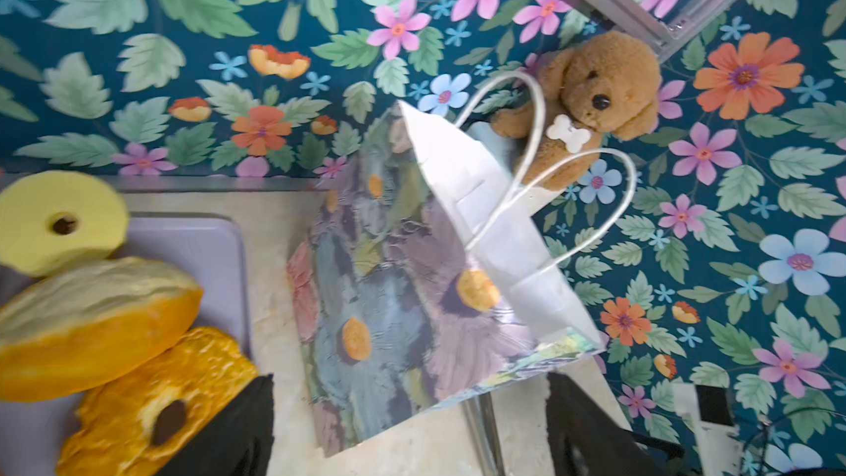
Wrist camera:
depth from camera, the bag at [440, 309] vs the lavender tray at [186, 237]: closer
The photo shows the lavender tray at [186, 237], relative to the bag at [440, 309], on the left.
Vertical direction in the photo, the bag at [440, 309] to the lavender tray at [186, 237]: up.
